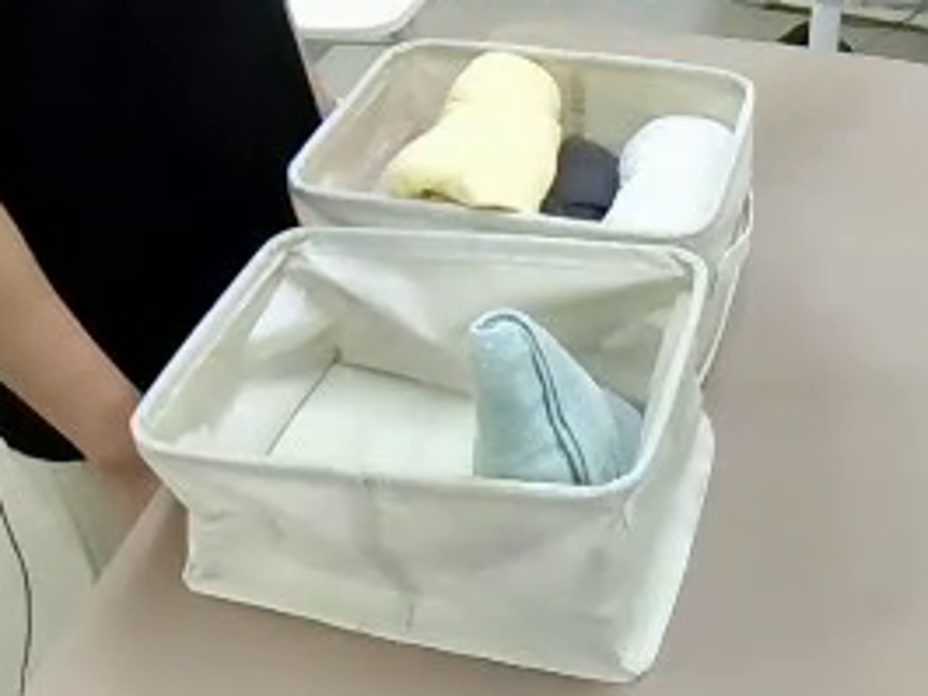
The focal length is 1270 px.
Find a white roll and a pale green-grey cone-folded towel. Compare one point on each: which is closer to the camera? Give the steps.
White roll: pixel (670, 176), depth ≈ 83.4 cm
Pale green-grey cone-folded towel: pixel (544, 393), depth ≈ 58.2 cm
Comparison: 58.2 < 83.4
Closer to the camera: pale green-grey cone-folded towel
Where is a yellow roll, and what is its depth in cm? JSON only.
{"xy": [478, 127], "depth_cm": 82.3}
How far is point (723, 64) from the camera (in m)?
1.174
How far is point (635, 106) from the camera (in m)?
0.920
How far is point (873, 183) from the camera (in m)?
1.010
